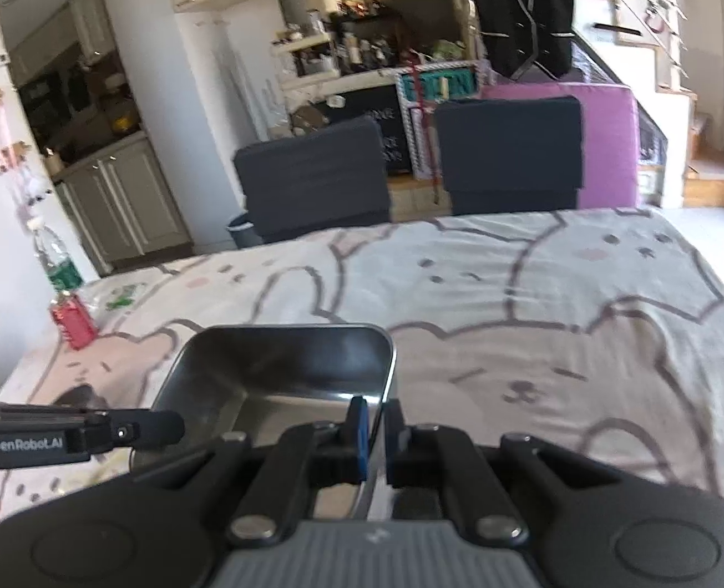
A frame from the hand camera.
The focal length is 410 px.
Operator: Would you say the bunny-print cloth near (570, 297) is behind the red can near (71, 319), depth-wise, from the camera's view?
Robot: no
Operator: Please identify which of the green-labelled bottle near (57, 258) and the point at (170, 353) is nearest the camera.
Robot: the point at (170, 353)
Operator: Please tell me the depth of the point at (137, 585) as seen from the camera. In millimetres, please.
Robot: about 38 mm
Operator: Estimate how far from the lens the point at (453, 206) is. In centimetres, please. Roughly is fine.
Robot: about 112 cm
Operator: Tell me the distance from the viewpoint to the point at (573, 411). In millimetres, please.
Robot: about 326 mm
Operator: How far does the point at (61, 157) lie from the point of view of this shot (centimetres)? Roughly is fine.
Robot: about 243 cm
